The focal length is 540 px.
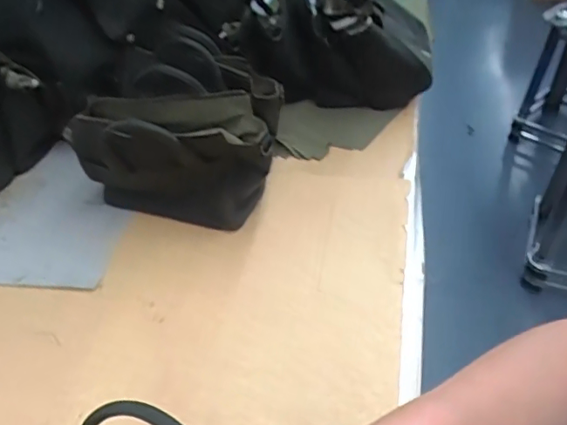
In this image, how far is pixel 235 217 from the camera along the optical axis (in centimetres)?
79.6

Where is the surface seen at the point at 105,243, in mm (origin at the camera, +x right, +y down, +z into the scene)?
(-257, 45, 780)

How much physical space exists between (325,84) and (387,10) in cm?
20.1

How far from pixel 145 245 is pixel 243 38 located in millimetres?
434

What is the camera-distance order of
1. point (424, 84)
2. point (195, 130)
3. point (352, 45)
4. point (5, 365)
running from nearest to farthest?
1. point (5, 365)
2. point (195, 130)
3. point (352, 45)
4. point (424, 84)

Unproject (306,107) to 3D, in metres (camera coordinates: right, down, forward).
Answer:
(0.045, -0.205, 1.053)

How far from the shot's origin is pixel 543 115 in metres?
2.165

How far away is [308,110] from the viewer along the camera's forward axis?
1.051m

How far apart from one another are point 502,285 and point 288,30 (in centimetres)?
102.2

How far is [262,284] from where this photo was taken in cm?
70.4

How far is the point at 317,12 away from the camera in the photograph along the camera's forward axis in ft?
3.102

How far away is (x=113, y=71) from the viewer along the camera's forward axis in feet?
2.938

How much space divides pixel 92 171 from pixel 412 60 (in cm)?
59.5

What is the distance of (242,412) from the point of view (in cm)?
59.3

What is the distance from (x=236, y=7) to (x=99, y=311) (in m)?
0.607

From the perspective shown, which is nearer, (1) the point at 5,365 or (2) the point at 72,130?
(1) the point at 5,365

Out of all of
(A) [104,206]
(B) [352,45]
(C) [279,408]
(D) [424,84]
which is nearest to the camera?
(C) [279,408]

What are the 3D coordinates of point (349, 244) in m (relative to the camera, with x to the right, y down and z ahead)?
(0.093, 0.045, 0.761)

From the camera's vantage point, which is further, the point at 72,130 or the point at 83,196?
the point at 83,196

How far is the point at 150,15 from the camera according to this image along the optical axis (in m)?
0.819

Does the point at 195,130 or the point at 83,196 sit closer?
the point at 195,130

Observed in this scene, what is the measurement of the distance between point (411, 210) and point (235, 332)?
1.126 feet

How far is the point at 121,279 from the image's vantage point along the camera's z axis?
0.739 m
